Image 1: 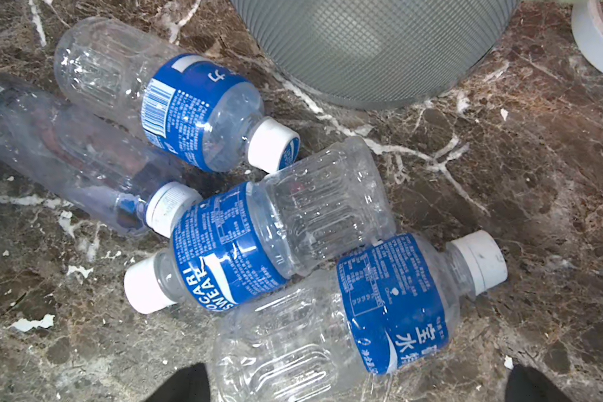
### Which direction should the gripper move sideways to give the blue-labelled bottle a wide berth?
right

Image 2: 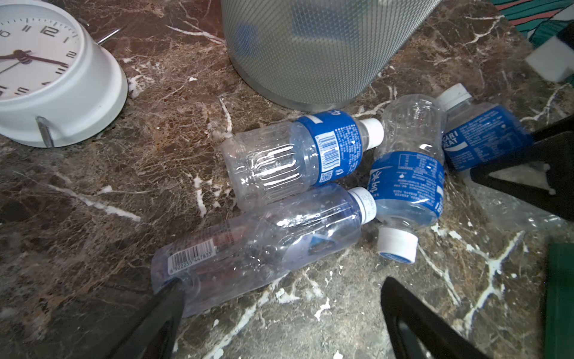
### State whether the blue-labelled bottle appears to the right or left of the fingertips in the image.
right

